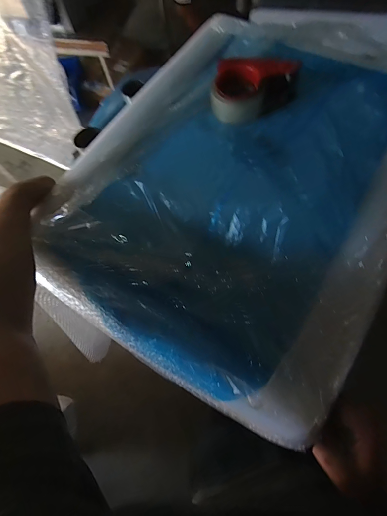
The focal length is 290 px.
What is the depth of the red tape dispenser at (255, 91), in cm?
54.9
